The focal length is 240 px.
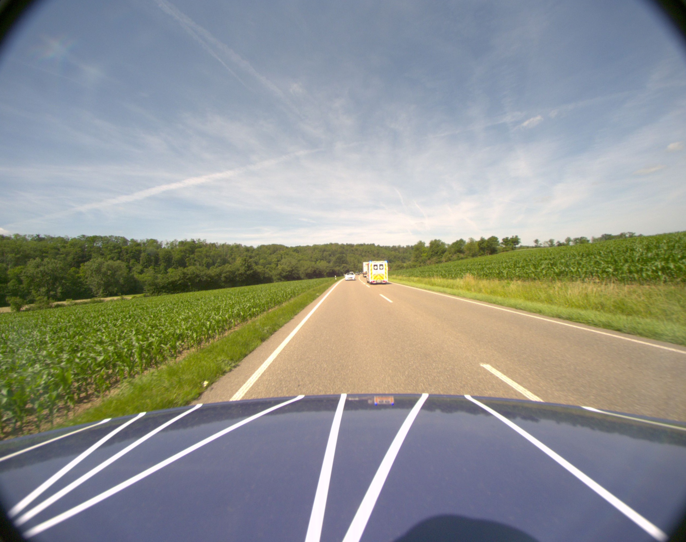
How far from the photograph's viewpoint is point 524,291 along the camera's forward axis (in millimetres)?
11474

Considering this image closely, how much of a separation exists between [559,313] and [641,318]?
1.67 metres

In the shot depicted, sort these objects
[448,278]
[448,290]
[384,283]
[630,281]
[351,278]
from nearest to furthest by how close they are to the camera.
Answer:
[630,281] → [448,290] → [448,278] → [384,283] → [351,278]

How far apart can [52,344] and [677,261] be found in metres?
26.3

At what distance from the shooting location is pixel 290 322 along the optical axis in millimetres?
8016

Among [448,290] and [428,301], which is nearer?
[428,301]

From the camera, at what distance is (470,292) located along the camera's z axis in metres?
15.9

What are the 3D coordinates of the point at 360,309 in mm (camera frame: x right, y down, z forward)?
(713, 1551, 10385)

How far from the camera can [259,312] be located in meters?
12.9

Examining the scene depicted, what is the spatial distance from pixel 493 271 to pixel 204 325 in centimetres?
2069

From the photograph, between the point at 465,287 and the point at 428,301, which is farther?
the point at 465,287

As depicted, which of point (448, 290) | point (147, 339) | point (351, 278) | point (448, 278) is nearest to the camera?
point (147, 339)

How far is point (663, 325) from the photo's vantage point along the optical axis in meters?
5.99

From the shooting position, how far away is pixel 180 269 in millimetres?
78456

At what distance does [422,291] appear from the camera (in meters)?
17.8

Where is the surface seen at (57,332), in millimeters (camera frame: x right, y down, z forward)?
(-14555, 2972, 12239)

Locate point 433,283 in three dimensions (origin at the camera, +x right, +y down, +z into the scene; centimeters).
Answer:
(843, 95, 2289)

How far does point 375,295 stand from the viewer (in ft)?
53.7

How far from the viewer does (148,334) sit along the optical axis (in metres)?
8.70

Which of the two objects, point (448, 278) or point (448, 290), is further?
point (448, 278)

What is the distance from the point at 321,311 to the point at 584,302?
9.97 metres

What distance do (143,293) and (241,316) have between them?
78.5 metres

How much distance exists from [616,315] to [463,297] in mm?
6104
